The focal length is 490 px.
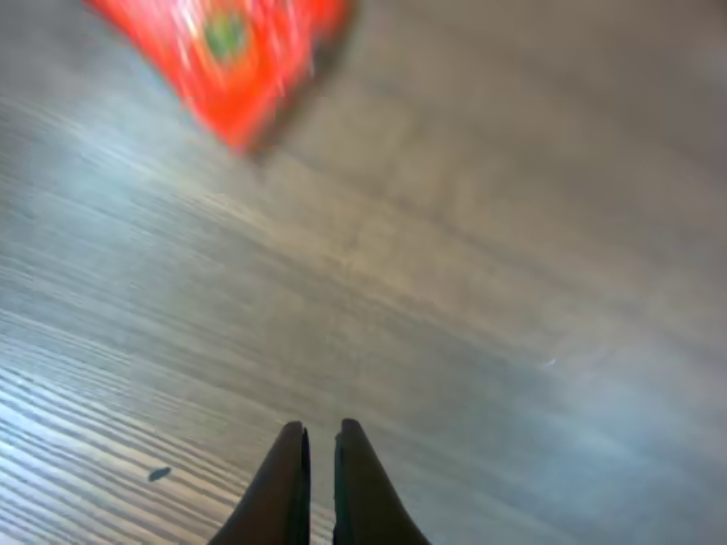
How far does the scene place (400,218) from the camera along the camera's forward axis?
0.283 meters

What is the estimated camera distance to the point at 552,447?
304 mm

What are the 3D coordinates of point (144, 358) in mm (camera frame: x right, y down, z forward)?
(-121, 47, 262)

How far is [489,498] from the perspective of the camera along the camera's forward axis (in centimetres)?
29.9

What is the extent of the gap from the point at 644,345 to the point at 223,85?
290mm

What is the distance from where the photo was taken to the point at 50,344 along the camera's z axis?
0.829 feet

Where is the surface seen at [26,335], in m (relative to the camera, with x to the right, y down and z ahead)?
(-0.182, 0.034, 0.250)

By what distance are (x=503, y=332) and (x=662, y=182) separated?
13.3 centimetres

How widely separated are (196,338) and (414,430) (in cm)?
13.6

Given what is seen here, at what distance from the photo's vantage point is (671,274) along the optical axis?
0.313 m

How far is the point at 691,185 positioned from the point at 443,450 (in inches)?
8.66

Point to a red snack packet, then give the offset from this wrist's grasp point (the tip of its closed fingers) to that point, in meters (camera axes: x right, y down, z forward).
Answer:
(218,44), offset (-0.068, -0.154, 0.159)

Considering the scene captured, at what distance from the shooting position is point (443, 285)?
0.289 metres

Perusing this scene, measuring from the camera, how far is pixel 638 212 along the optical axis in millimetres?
307

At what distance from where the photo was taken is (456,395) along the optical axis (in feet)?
0.960

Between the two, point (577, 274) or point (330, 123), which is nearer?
point (330, 123)

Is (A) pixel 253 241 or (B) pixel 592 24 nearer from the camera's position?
(A) pixel 253 241
